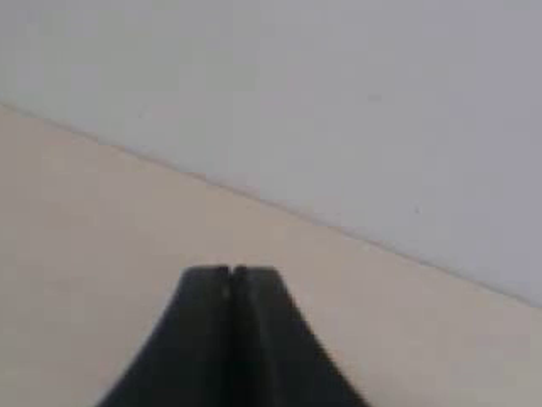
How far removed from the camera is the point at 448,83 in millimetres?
621

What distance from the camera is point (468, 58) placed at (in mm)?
610

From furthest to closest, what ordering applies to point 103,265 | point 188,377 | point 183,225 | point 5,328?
point 183,225 → point 103,265 → point 5,328 → point 188,377

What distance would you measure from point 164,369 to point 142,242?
0.497 meters

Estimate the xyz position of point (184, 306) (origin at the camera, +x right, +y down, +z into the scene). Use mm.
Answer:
(-11, 12, 103)

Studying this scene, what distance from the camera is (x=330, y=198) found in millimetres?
678

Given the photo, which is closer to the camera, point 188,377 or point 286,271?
point 188,377

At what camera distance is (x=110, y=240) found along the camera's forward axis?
1.854ft

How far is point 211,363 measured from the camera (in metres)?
0.091

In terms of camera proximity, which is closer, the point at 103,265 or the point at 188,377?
the point at 188,377

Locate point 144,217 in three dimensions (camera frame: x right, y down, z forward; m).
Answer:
(-0.093, 0.010, 0.608)

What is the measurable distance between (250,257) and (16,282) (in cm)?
18.6

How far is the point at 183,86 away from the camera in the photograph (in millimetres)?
633

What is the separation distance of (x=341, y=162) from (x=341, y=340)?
0.503 ft

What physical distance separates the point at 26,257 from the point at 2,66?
0.632ft

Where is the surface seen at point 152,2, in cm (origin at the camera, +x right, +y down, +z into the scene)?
(-8.7, -14.8, 59.8)

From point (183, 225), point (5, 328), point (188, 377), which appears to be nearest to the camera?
point (188, 377)

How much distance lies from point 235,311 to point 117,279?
0.441m

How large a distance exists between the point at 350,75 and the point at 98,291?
9.75 inches

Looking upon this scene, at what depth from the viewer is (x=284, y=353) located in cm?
9.3

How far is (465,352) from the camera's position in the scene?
2.023 feet

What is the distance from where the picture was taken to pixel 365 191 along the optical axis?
2.211 feet

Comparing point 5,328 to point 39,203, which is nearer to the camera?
point 5,328
